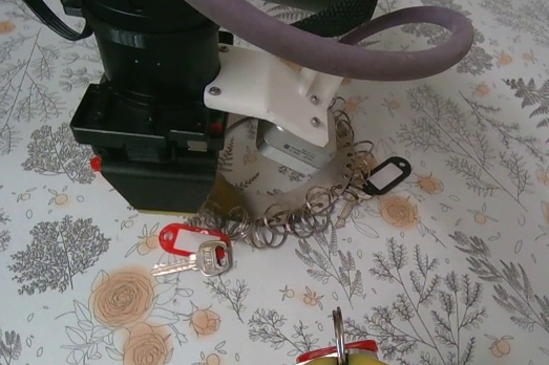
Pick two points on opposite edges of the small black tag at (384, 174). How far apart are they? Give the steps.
Physical size ≈ 2.2 cm
Endpoints: (378, 166), (394, 187)
Size in the image = sqrt((394 - 378)^2 + (187 - 166)^2) = 26 px
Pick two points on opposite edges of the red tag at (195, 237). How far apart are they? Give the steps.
Physical size ≈ 2.0 cm
Endpoints: (192, 254), (197, 227)
Size in the image = sqrt((197 - 192)^2 + (254 - 227)^2) = 27 px
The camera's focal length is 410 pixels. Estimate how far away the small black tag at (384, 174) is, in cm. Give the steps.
Depth = focal length * physical size / size in the image = 410 * 2.2 / 26 = 34.7 cm
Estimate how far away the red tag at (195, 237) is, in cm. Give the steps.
Depth = focal length * physical size / size in the image = 410 * 2.0 / 27 = 30.4 cm
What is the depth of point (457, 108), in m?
0.381
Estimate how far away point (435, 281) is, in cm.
29.2
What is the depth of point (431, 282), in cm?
29.1
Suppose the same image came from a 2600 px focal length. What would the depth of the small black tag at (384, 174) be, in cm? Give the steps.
Depth = focal length * physical size / size in the image = 2600 * 2.2 / 26 = 220.0 cm
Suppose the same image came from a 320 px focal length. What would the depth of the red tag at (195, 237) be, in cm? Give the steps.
Depth = focal length * physical size / size in the image = 320 * 2.0 / 27 = 23.7 cm
